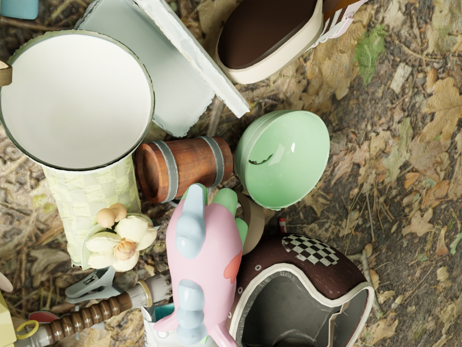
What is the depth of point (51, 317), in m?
0.62
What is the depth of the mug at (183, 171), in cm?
60.4
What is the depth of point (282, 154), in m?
0.62
